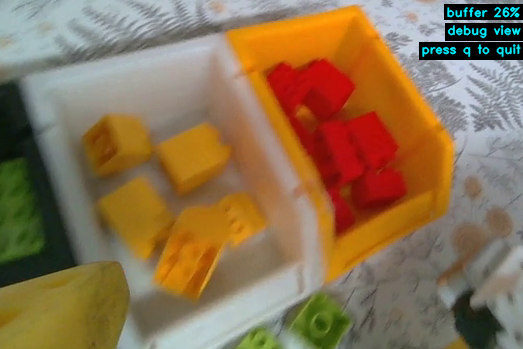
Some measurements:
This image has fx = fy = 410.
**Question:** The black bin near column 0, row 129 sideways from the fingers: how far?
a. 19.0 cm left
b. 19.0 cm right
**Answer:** a

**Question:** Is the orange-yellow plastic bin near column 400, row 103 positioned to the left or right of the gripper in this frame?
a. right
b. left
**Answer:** a

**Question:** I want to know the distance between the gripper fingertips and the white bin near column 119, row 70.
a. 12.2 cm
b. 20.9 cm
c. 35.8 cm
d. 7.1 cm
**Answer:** b

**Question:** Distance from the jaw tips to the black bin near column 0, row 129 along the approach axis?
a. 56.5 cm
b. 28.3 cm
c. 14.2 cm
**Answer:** c

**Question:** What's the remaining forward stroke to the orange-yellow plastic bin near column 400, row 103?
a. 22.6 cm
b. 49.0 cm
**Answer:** a

